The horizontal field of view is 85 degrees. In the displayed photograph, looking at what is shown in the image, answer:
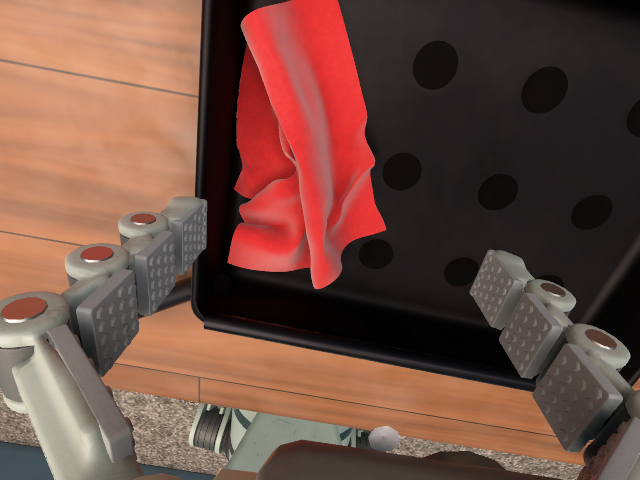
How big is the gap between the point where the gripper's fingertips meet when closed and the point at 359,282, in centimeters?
9.2

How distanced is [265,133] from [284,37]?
50 mm

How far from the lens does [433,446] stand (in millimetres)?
1466

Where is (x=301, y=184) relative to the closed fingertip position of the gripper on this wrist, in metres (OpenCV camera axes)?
(-0.019, -0.030, 0.024)

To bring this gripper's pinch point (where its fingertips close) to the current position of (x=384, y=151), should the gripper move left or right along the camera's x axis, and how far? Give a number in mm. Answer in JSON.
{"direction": "right", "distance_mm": 26}

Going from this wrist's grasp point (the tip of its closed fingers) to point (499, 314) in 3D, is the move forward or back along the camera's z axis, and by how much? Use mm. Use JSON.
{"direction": "back", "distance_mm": 18}

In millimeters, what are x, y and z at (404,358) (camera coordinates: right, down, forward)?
(48, 67, 200)

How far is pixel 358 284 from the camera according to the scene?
0.237 metres

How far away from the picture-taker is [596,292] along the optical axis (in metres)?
0.229

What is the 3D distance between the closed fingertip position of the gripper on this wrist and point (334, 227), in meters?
0.058

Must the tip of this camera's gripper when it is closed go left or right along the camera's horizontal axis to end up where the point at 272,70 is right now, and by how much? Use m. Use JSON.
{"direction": "left", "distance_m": 0.031}

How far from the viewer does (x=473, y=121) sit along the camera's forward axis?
0.186 metres

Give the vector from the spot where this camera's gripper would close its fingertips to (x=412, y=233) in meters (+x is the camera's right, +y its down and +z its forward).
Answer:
(0.047, -0.007, 0.068)

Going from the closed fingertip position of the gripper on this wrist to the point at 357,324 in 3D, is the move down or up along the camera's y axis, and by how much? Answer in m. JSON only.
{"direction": "down", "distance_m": 0.050}

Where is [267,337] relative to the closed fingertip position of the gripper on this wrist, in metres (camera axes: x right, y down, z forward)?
(-0.040, 0.051, 0.048)

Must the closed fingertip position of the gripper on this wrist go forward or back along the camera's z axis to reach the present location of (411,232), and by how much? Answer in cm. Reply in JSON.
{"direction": "forward", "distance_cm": 6.8}

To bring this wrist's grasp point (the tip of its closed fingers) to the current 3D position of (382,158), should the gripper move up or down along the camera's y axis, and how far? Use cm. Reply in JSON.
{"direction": "up", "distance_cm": 4.9}

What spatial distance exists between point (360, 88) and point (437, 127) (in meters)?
0.046

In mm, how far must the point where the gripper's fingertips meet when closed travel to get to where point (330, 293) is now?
97

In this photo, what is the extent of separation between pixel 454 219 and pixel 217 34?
0.157 m
